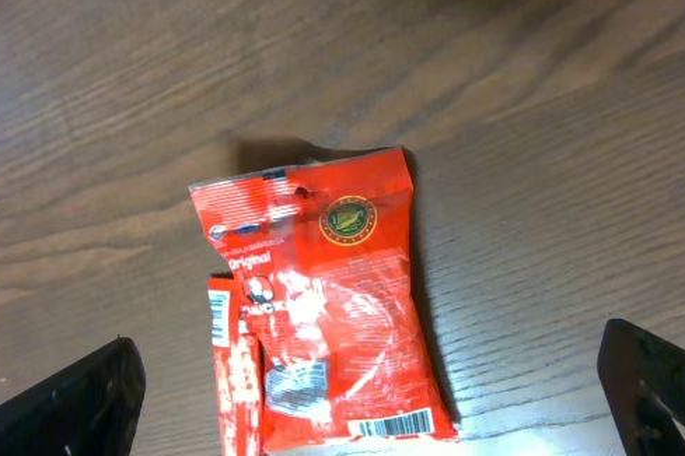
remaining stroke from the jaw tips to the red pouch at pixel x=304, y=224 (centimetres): 13.4
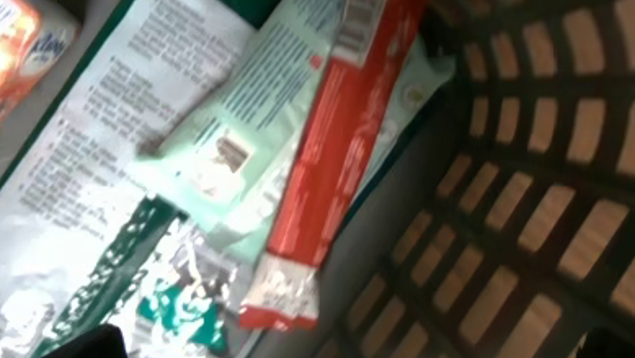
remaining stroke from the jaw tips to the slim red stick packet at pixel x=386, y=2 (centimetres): 14.8
